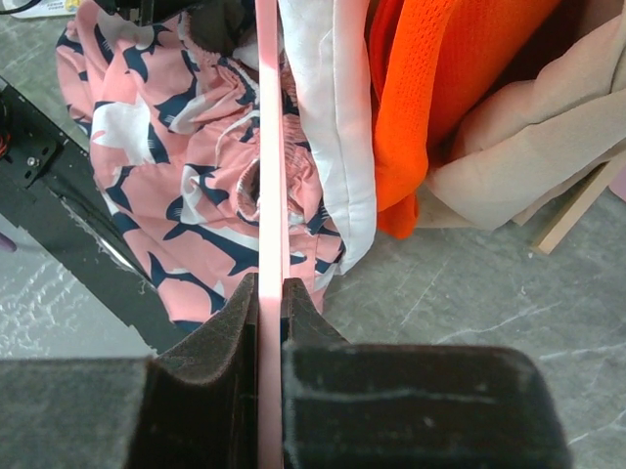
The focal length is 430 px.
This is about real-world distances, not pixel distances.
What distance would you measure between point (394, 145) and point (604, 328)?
359 millimetres

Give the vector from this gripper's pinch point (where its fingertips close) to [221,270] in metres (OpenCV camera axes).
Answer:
(-0.073, 0.015, 0.241)

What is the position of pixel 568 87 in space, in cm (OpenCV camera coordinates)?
(6.3, -3.6, 10.6)

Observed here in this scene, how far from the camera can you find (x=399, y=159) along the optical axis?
0.20 m

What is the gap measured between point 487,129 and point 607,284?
0.33 metres

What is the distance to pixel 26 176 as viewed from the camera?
19.24 inches

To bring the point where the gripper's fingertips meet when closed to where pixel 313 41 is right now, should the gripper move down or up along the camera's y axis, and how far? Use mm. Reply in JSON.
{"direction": "up", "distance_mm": 80}

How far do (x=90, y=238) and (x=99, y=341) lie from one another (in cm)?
11.8

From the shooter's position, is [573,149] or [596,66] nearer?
[596,66]

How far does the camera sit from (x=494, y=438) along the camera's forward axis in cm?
3.1

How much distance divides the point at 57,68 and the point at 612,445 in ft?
2.37

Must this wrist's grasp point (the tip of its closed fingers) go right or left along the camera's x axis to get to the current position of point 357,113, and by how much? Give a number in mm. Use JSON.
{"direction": "right", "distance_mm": 30}

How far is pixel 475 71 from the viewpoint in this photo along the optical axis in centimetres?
14.6

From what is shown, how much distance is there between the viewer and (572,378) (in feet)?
1.35

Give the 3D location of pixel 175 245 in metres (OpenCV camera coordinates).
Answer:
(-0.136, 0.011, 0.412)

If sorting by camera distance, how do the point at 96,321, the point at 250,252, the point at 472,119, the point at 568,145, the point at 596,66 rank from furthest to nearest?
the point at 96,321, the point at 250,252, the point at 472,119, the point at 568,145, the point at 596,66

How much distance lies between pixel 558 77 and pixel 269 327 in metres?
0.10

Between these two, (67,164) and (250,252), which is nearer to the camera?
(250,252)

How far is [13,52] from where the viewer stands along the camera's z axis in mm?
510

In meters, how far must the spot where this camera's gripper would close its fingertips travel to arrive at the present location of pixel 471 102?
0.11

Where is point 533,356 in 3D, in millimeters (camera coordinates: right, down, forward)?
(212, 117, 416)

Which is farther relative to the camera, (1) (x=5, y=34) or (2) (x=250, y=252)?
(1) (x=5, y=34)

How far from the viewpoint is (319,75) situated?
0.482ft

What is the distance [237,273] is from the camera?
0.38 meters

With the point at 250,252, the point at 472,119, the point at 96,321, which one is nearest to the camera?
the point at 472,119

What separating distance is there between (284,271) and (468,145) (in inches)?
4.39

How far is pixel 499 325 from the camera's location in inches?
16.55
